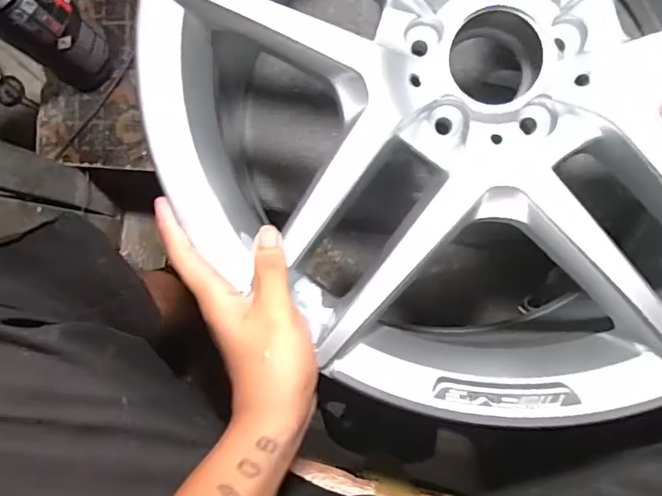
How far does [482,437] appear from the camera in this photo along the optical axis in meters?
0.813

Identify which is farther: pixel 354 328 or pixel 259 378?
pixel 354 328

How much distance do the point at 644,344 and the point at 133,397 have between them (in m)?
0.359

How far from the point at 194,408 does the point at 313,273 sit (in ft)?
1.231

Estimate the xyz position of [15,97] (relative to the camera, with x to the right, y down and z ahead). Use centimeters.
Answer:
(-52.8, -25.2, 83.4)

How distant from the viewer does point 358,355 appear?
14.24 inches

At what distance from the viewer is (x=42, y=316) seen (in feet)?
1.151

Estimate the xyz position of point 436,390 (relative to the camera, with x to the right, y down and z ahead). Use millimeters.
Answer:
(69, 95, 354)

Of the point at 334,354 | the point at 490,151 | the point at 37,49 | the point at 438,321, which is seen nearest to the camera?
the point at 334,354

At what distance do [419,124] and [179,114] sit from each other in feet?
0.605

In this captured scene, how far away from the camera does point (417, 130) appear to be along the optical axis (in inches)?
15.48

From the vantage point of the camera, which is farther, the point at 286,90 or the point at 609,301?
the point at 286,90

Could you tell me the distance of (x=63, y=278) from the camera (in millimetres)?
409

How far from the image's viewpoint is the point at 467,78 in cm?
60.8

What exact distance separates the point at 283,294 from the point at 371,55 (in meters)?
0.191

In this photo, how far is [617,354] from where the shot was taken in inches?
14.45

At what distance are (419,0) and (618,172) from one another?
192mm

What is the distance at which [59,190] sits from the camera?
611 millimetres

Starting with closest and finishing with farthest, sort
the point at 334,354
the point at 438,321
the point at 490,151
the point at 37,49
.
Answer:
the point at 334,354
the point at 490,151
the point at 37,49
the point at 438,321

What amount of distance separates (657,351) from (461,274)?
1.379ft

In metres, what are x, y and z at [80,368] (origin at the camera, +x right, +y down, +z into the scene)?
(-0.175, 0.084, 0.354)

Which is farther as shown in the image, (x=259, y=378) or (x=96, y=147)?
(x=96, y=147)

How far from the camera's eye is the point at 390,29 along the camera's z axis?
394 millimetres
